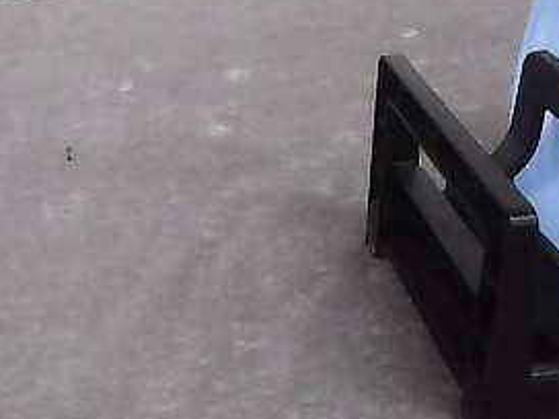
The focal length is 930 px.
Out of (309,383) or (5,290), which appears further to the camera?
(5,290)

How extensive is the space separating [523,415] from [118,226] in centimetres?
19.0

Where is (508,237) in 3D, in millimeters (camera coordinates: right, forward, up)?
(59, 254, -8)

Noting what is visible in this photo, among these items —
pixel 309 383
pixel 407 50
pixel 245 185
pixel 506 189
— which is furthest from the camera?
pixel 407 50

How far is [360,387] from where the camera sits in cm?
31.1

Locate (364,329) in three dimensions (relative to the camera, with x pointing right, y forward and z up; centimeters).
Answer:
(3.0, 33.8, -4.3)

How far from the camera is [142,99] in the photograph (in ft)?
1.704

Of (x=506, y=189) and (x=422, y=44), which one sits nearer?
(x=506, y=189)

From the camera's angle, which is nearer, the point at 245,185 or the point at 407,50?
the point at 245,185

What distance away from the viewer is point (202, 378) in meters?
0.314

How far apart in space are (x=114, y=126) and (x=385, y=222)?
180mm

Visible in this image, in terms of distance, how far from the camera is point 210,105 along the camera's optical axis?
0.508 metres

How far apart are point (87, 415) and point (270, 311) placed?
0.083 meters

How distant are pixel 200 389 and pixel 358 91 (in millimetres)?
253

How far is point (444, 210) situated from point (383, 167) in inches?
1.74

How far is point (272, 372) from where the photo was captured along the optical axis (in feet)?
1.039

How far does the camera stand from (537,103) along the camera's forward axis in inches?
13.86

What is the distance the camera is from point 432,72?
1.759ft

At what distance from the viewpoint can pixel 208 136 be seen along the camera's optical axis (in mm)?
477

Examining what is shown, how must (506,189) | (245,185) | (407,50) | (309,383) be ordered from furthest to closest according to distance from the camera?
(407,50) > (245,185) > (309,383) > (506,189)

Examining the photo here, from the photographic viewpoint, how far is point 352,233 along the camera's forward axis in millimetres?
395

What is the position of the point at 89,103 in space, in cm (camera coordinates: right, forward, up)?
(-10.6, 51.6, 5.9)

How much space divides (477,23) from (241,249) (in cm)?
28.7
